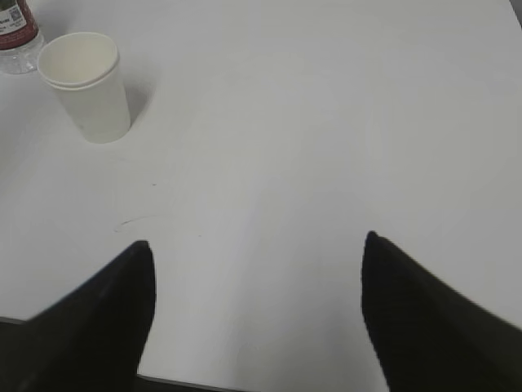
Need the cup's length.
10.2 centimetres
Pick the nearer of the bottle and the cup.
the cup
